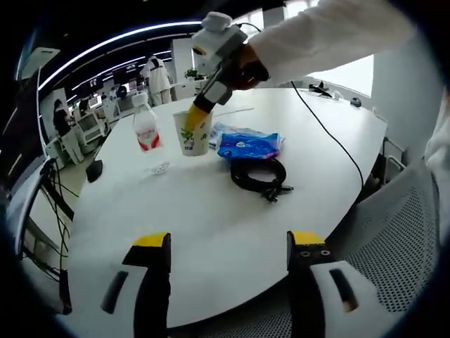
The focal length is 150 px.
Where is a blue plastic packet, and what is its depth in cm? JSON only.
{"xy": [233, 146], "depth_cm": 32.1}
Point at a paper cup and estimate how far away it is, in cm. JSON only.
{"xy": [194, 142], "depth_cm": 25.0}
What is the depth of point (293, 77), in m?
0.19
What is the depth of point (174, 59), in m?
4.29
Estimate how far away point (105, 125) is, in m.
1.97
